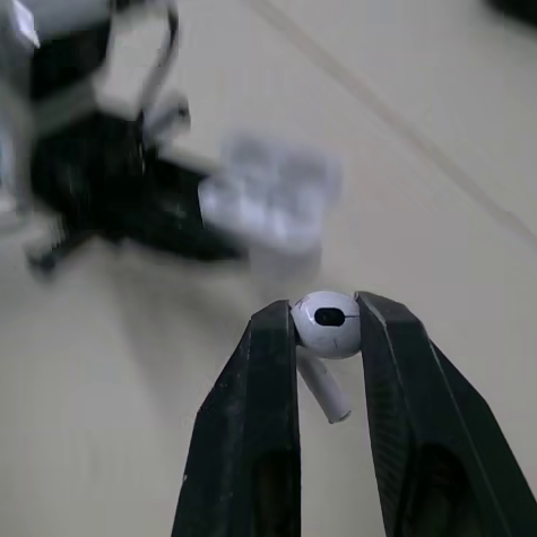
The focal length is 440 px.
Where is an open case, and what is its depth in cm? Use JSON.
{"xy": [271, 204], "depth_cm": 17.6}
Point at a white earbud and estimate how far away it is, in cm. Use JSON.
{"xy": [323, 319], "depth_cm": 9.6}
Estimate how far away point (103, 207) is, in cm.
19.8
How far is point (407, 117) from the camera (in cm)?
38.6
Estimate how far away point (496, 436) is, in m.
0.06
